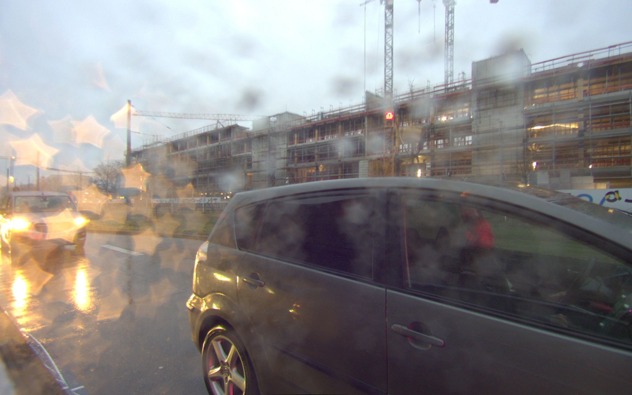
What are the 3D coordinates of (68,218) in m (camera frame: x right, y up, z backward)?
(-7.23, -0.63, -9.77)

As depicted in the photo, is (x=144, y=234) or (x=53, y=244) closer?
(x=53, y=244)

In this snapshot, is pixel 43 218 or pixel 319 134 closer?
pixel 43 218

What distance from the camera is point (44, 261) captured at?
9.25 m

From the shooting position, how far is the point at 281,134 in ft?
217

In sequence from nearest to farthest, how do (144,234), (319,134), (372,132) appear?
(144,234) → (372,132) → (319,134)

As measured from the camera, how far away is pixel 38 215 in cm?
957

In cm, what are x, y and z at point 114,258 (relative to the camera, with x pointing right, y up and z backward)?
(-505, -156, -845)

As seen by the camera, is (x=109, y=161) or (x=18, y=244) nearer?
(x=18, y=244)

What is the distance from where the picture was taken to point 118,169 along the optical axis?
30545mm

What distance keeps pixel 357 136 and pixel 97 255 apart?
4859 centimetres

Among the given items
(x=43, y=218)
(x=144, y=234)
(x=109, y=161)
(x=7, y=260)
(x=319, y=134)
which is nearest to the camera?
(x=7, y=260)

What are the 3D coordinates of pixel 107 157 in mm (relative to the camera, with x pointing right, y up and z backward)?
(-18753, 3452, -30297)

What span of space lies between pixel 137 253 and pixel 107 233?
23.3 feet

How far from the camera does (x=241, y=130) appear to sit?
262 feet

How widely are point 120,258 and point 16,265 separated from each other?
10.1 ft

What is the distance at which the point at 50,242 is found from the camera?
9.50 m

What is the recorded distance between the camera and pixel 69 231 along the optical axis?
9.77 m

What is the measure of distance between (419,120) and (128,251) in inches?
369

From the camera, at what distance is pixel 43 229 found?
30.8ft

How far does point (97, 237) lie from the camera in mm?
13295

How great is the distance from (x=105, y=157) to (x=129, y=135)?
5108 millimetres

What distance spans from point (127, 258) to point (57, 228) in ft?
9.69
